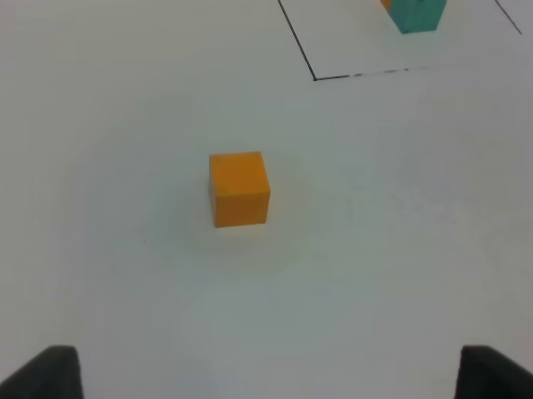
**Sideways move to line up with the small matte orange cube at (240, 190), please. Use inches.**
For the small matte orange cube at (240, 190): 0.6 inches left.

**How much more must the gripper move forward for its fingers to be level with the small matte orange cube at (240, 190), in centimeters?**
About 25.2 centimeters, forward only.

